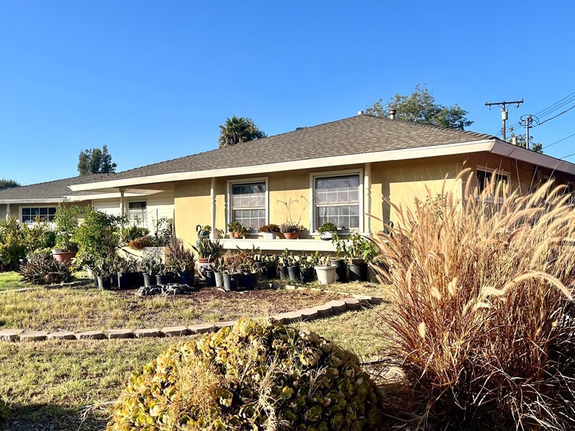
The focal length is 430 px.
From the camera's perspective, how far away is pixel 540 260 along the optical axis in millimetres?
2174

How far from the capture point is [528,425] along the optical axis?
7.26 ft

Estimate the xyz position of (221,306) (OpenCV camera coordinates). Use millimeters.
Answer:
(-1022, 1421, 6592)

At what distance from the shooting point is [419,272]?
2.32 metres

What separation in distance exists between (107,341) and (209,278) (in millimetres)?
4030

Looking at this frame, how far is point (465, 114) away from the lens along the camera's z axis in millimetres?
33383

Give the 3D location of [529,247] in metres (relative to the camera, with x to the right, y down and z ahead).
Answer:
(1.28, 0.17, 2.25)

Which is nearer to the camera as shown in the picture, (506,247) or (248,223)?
(506,247)

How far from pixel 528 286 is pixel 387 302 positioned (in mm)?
788

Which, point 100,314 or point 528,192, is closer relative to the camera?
point 528,192

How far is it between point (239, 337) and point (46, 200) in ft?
72.2

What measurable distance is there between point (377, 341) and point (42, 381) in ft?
10.1

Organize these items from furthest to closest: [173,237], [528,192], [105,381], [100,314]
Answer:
[173,237]
[100,314]
[105,381]
[528,192]

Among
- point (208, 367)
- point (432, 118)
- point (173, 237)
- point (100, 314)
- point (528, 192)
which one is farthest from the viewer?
point (432, 118)

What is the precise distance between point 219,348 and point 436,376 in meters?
1.17

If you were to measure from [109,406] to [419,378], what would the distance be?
2.07m

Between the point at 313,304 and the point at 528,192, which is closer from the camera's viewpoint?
the point at 528,192

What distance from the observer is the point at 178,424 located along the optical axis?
1.94m

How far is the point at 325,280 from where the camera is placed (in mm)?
8787

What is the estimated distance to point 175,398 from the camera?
2012 millimetres

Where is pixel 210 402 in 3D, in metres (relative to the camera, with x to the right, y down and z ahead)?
(-0.36, 0.87, 1.97)

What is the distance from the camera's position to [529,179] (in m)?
10.5

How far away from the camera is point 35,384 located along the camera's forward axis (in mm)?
3452
